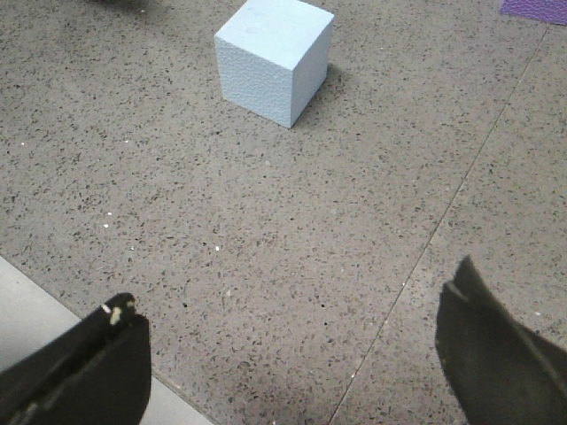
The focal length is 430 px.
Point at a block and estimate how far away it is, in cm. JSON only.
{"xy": [272, 46], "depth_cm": 27.8}
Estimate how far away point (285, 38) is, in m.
0.28
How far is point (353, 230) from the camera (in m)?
0.28
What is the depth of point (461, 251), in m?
0.27
